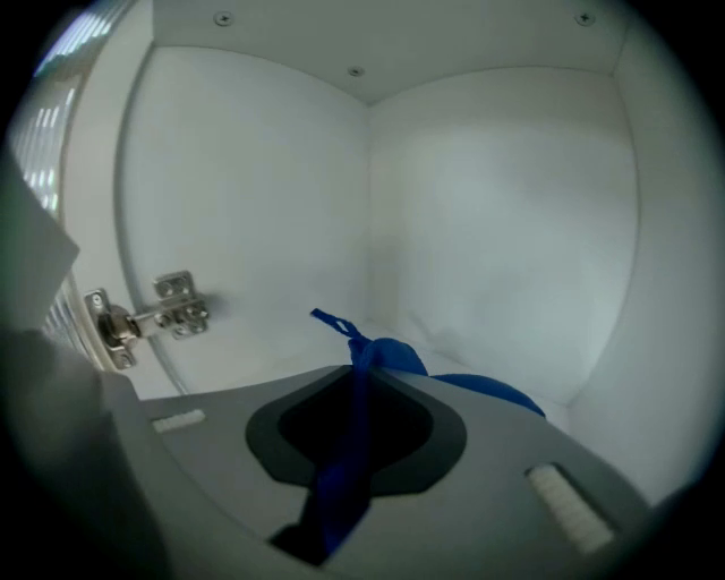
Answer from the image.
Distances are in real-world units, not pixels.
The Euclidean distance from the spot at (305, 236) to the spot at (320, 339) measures 11.9 cm.
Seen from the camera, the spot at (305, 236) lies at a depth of 15.2 cm.
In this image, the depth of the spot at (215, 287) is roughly 10.8 cm.
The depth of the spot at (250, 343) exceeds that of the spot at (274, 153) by 2.9 cm.
